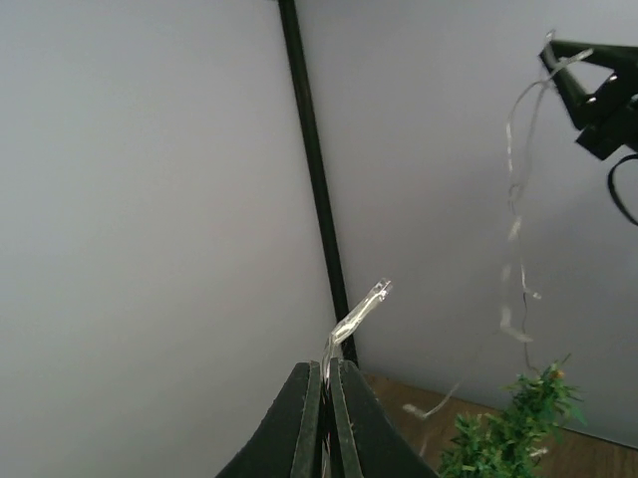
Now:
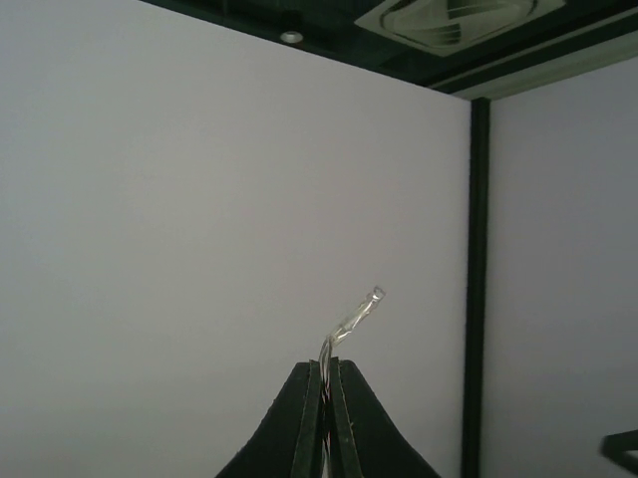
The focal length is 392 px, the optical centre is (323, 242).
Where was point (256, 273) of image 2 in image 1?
[110, 196]
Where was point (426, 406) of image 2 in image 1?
[296, 277]
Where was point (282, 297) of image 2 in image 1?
[142, 213]
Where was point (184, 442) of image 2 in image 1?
[90, 351]
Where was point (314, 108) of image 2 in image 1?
[120, 29]
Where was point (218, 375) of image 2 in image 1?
[102, 291]
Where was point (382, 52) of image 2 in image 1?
out of view
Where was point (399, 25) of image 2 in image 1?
out of view
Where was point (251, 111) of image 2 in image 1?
[52, 40]
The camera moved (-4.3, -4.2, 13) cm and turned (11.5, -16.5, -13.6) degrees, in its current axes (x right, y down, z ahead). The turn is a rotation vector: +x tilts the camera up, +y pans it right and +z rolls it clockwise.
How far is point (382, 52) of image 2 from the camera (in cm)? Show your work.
Match in image 1: out of view, so can't triangulate
Depth by eye ≈ 328.4 cm
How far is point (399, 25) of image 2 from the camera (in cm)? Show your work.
Match in image 1: out of view, so can't triangulate
Depth by eye ≈ 278.1 cm
